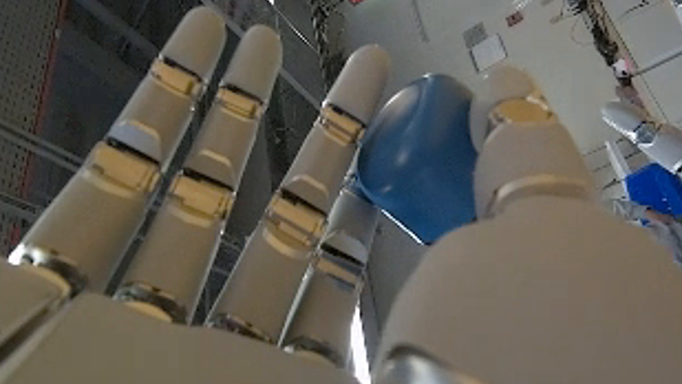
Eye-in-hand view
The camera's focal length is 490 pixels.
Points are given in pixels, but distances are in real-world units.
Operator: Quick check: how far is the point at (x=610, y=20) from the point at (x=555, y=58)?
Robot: 0.447 m
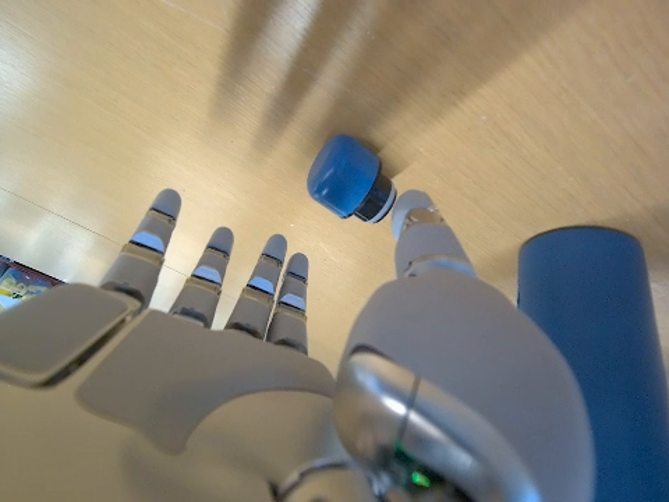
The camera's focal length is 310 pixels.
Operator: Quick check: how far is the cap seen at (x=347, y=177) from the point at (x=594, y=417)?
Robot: 0.191 m
